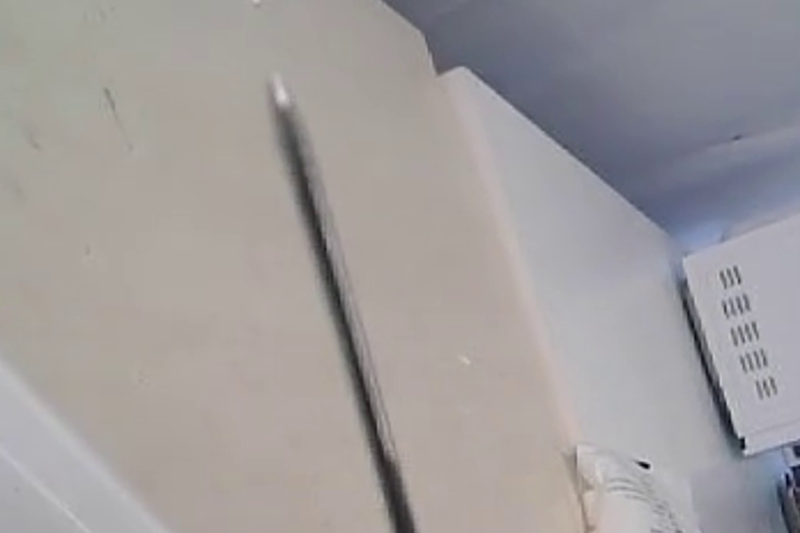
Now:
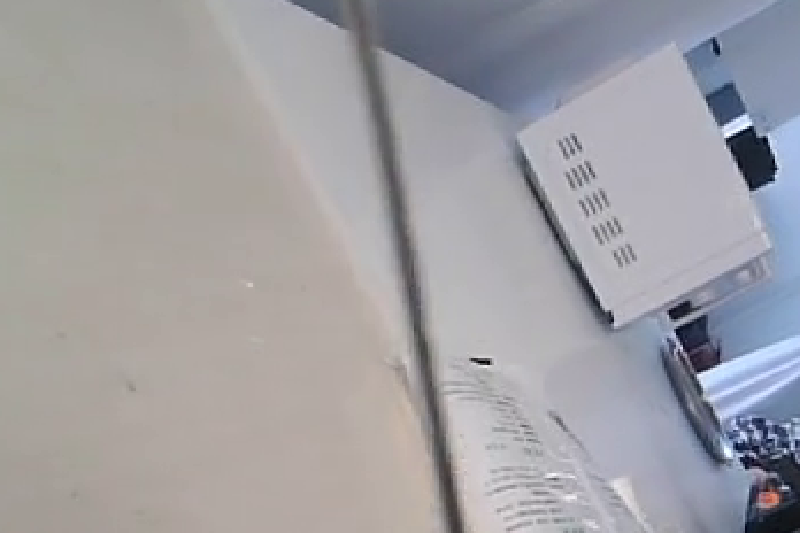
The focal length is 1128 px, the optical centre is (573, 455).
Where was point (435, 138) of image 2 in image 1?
[614, 252]
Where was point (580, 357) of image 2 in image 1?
[712, 476]
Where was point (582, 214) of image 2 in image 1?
[732, 342]
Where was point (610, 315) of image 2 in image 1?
[742, 442]
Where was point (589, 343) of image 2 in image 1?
[720, 465]
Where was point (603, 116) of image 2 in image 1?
[768, 253]
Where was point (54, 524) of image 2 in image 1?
out of view
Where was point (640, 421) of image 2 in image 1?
out of view
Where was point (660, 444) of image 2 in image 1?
out of view
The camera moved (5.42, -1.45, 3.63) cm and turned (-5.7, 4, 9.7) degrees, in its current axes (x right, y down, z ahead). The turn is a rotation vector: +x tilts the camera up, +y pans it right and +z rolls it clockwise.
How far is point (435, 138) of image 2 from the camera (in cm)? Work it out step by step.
Match in image 1: (614, 252)
Lens distortion: small
Without the rotation = (614, 252) rotated by (5.7, -4, -9.7) degrees = (490, 136)
Disparity in x = 490 - 435 = 55 px
Pixels from centre = 490 - 573 = -83 px
Depth = (focal length * move right - pixels from centre * move ahead) / disparity = (1128 * 5.42 - (-83) * 3.63) / 55 = (6113.76 - (-301.29)) / 55 = 6415.05 / 55 = 116.6 cm
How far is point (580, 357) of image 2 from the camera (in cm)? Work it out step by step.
Match in image 1: (712, 476)
Lens distortion: small
Without the rotation = (712, 476) rotated by (5.7, -4, -9.7) degrees = (625, 347)
Disparity in x = 625 - 580 = 45 px
Pixels from centre = 625 - 573 = 52 px
Depth = (focal length * move right - pixels from centre * move ahead) / disparity = (1128 * 5.42 - 52 * 3.63) / 45 = (6113.76 - 188.76) / 45 = 5925 / 45 = 131.7 cm
